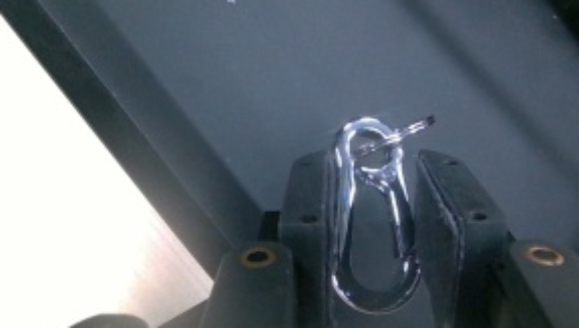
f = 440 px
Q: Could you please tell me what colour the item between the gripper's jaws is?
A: It is silver.
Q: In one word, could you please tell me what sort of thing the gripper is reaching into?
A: Tray
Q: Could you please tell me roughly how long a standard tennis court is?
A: About 24 metres
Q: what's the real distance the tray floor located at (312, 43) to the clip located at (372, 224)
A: approximately 7.0 centimeters
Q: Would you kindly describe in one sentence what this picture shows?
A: A shiny metal carabiner clip sits between the two dark jaws of a gripper, above a dark tray with a bright area beyond its edge.
